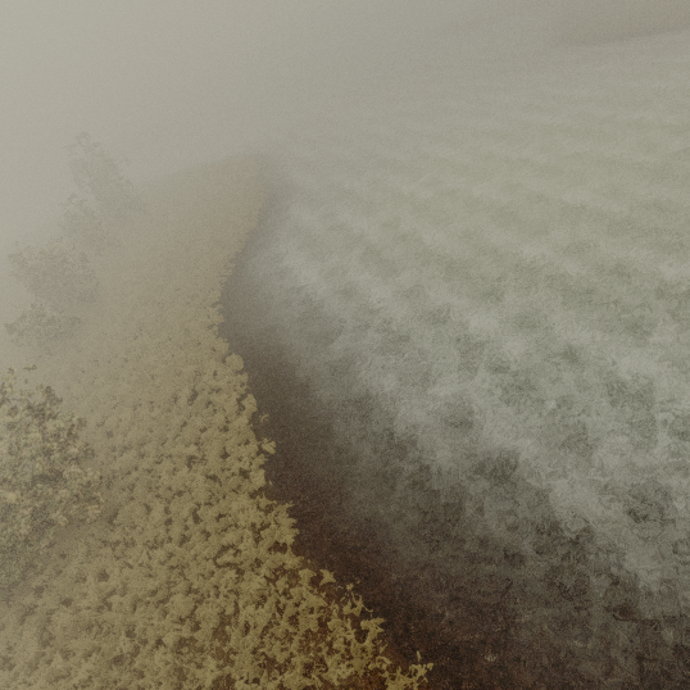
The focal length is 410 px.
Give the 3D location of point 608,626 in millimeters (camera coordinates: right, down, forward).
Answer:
(5461, 5846, 9189)

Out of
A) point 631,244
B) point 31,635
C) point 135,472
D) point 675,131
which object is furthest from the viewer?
point 675,131

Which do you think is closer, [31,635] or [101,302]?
[31,635]

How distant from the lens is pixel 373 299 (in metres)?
19.4

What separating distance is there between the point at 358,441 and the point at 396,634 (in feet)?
17.6

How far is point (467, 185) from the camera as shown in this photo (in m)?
25.6

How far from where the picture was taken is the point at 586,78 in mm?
32908

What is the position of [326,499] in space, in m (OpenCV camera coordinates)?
(-0.61, 4.67, 12.72)

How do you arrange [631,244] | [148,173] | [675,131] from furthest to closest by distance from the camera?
[148,173], [675,131], [631,244]

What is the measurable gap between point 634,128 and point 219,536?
31.1 meters

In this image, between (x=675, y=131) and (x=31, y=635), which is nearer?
(x=31, y=635)

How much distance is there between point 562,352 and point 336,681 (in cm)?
1171

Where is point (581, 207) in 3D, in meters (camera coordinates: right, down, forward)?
(11.71, -6.91, 20.76)

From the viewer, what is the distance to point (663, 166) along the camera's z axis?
21.4 metres

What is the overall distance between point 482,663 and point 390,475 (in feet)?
15.8

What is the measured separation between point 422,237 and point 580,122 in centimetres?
1576

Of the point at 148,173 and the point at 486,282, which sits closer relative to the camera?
the point at 486,282

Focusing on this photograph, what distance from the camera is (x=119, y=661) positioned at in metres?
10.9

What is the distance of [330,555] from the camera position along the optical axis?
37.8 feet
